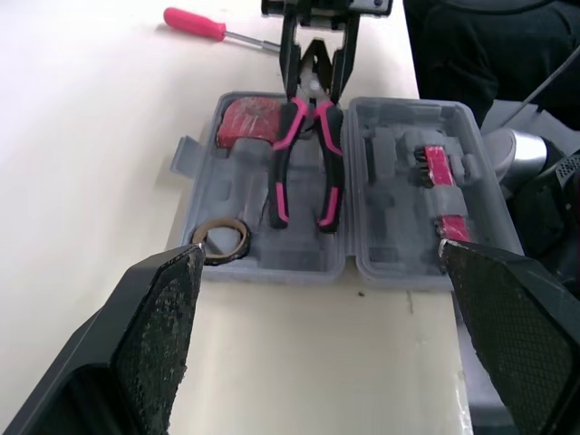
Can you tell how far the red tape measure @ <249, 120> is from the camera?
a: 322 millimetres
b: 134 millimetres
c: 499 millimetres
d: 208 millimetres
Answer: a
Can you tell how far the surface at <348, 253> is from the camera?
a: 352 millimetres
b: 241 millimetres
Answer: b
How far from the camera would you say the surface at <153, 289> is?
a: 69 millimetres
b: 125 millimetres
Answer: a
distance camera the surface at <362, 115>
a: 114 millimetres
b: 333 millimetres
c: 195 millimetres
d: 67 millimetres
Answer: b
How far would I have to move to get from the surface at <153, 289> to the red tape measure @ <249, 120> in a straight line?
a: 137 millimetres
b: 547 millimetres
c: 1093 millimetres
d: 274 millimetres
Answer: d
How far apart are the surface at <348, 253> and the surface at <491, 304> in real space, point to point?
a: 97 millimetres
b: 162 millimetres
Answer: b
Range to the surface at <439, 378>?
a: 76 millimetres
b: 127 millimetres
c: 212 millimetres
Answer: c
How far back from the lens is the surface at <246, 211>?
a: 897 millimetres
b: 492 millimetres
c: 270 millimetres
Answer: c
